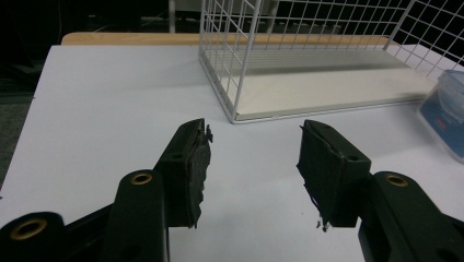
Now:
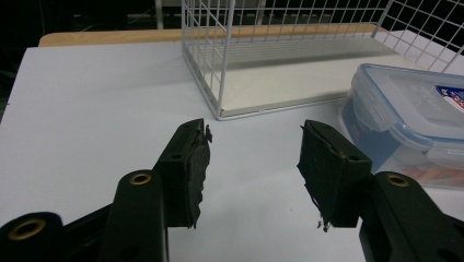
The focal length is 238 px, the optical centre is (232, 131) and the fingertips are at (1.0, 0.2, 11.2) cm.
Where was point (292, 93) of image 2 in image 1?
[306, 101]
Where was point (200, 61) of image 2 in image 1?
[217, 66]
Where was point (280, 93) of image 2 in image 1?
[294, 100]
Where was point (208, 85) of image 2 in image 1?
[224, 89]
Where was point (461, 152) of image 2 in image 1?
out of view
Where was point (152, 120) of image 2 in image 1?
[168, 121]
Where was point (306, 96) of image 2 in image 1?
[320, 104]
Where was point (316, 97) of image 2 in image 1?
[329, 106]
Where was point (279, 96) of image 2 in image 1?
[293, 103]
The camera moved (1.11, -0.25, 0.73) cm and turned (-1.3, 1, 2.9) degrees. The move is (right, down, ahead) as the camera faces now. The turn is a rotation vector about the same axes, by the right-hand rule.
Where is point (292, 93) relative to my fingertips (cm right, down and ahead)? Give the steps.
In image 1: (306, 101)
Lens distortion: small
Without the rotation = (306, 101) rotated by (1.3, -1, -2.9) degrees = (300, 92)
Disparity in x = 300 - 292 = 8 px, too small to triangulate
Depth by eye ≈ 30.4 cm
Right of the camera = (x - centre x) × depth / focal length = (292 - 232) × 30.4 / 238 = 7.7 cm
Down from the camera = (y - centre y) × depth / focal length = (93 - 131) × 30.4 / 238 = -4.9 cm
From the fingertips = (right, down, depth) - fingertips = (7.7, -4.9, 30.4) - (1.0, 0.2, 11.2) = (6.7, -5.1, 19.2) cm
Is that point where the fingertips would close? no
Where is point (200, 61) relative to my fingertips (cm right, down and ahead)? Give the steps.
In image 1: (217, 66)
Lens distortion: small
Without the rotation = (217, 66) rotated by (1.3, -1, -2.9) degrees = (209, 61)
Disparity in x = 209 - 200 = 9 px, too small to triangulate
Depth by eye ≈ 32.7 cm
Right of the camera = (x - centre x) × depth / focal length = (200 - 232) × 32.7 / 238 = -4.4 cm
Down from the camera = (y - centre y) × depth / focal length = (61 - 131) × 32.7 / 238 = -9.6 cm
From the fingertips = (right, down, depth) - fingertips = (-4.4, -9.6, 32.7) - (1.0, 0.2, 11.2) = (-5.4, -9.8, 21.5) cm
Is that point where the fingertips would close? no
